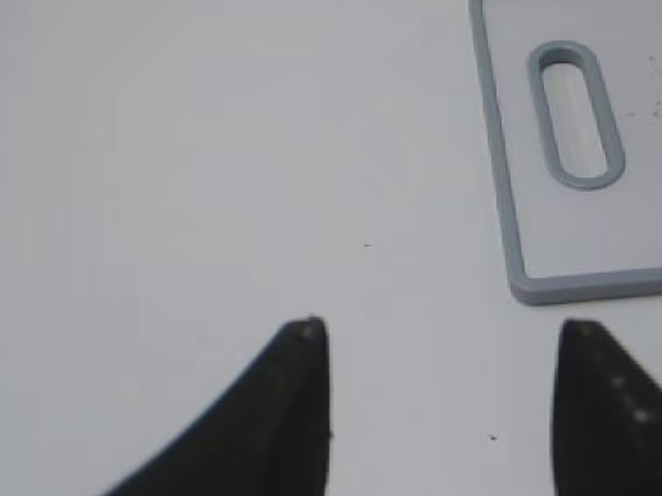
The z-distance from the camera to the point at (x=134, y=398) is 414 mm.
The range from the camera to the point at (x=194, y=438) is 91 mm.
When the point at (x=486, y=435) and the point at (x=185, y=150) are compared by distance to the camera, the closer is the point at (x=486, y=435).
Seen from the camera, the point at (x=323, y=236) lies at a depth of 449 mm.
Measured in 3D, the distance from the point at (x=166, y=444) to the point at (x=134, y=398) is 29 mm.
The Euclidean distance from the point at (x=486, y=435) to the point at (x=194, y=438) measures 297 mm.
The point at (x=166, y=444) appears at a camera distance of 398 mm.
